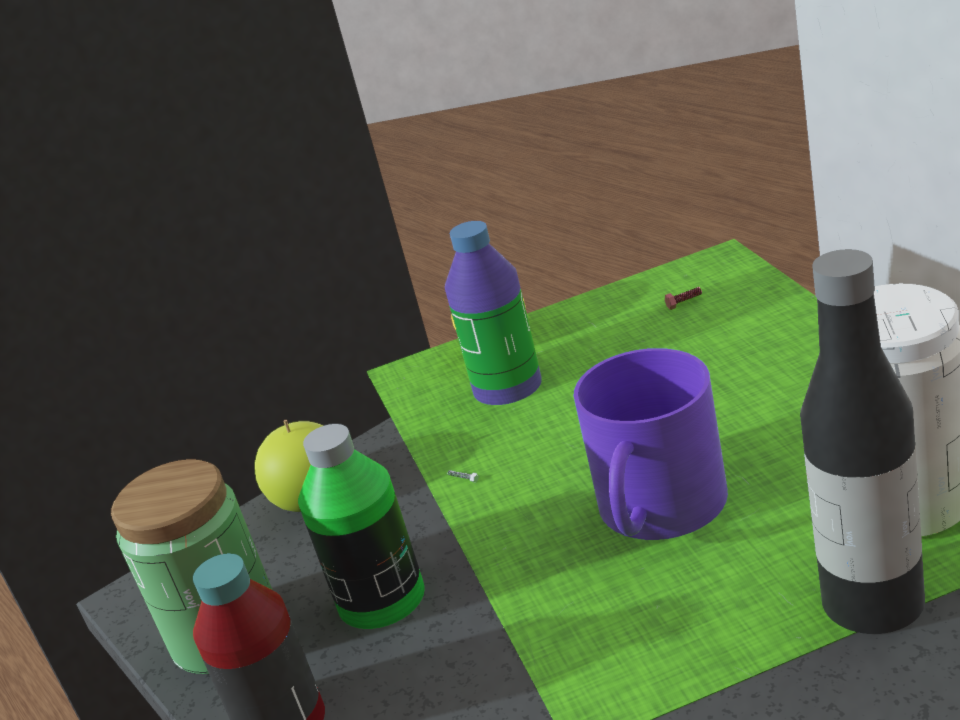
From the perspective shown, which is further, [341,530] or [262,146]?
[262,146]

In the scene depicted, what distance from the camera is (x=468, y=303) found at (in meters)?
0.999

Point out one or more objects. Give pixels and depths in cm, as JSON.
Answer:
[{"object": "bottle", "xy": [251, 646], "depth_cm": 72.0}, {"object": "jar", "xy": [176, 540], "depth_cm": 78.2}]

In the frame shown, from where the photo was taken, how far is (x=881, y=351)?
0.667 metres

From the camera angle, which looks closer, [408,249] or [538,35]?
[408,249]

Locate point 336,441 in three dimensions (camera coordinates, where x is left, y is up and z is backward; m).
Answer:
(0.091, -0.052, -0.794)

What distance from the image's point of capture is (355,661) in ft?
2.681

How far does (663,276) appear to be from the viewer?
1.175 metres

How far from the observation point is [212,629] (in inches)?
28.43

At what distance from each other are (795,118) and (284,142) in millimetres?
2207

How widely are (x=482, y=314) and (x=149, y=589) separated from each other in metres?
0.345

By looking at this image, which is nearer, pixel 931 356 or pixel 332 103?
pixel 931 356

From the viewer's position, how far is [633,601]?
80.6cm

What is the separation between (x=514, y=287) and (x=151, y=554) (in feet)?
1.215

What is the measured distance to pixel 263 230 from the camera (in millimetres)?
1346

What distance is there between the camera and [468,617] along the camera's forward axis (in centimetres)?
82.9

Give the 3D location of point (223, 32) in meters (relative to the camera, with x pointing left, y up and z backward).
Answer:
(0.257, 0.328, -1.256)

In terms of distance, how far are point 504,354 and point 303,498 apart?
0.266m
